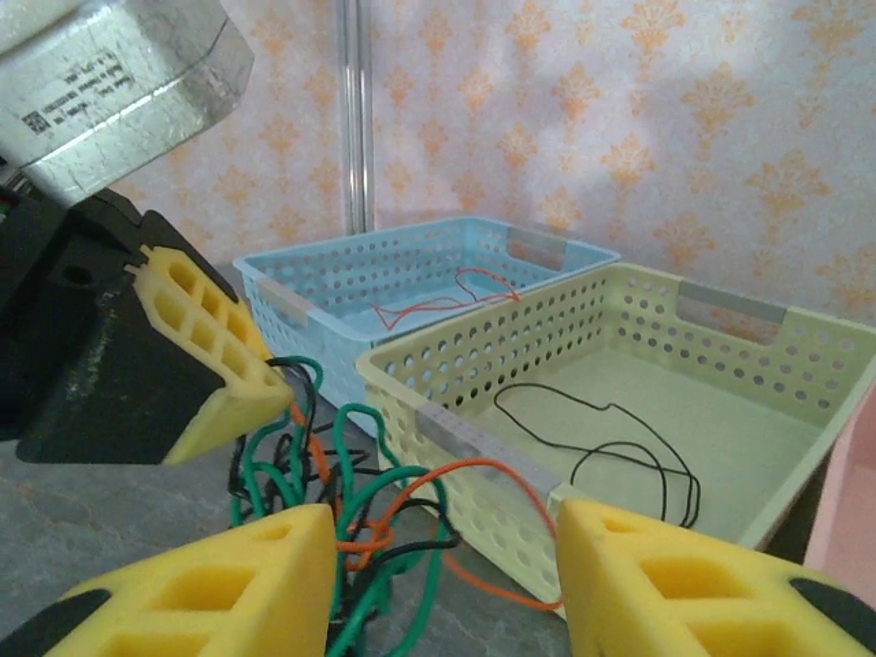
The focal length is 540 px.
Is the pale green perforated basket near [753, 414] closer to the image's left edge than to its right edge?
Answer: No.
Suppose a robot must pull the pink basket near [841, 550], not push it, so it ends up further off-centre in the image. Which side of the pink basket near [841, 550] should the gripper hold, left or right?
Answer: Right.
